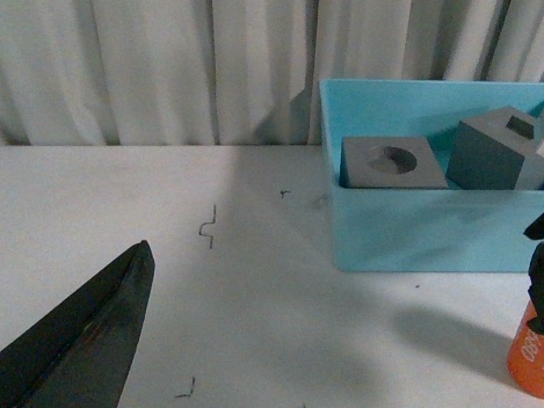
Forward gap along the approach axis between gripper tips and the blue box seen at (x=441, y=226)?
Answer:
about 237 mm
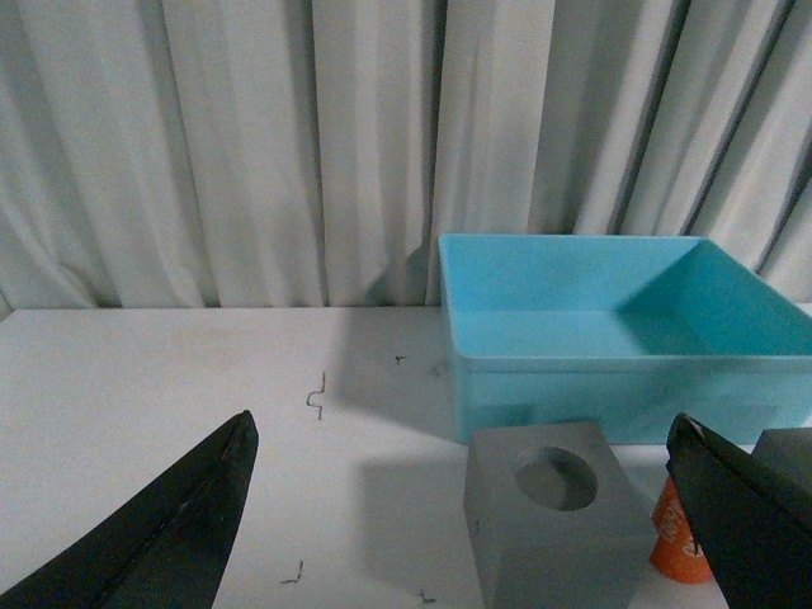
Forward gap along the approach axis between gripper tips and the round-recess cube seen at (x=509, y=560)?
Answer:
about 89 mm
